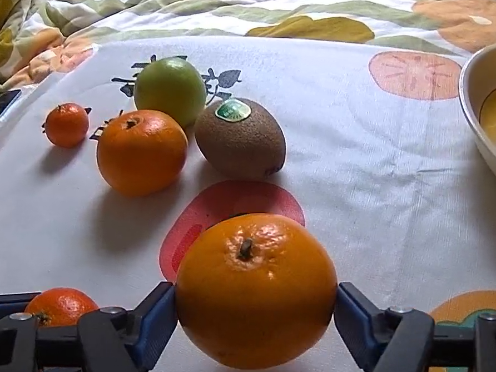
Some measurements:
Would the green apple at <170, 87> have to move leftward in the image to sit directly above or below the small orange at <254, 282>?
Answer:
no
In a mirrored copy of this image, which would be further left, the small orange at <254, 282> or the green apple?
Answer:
the small orange
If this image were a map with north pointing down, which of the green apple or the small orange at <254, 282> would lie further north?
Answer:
the small orange
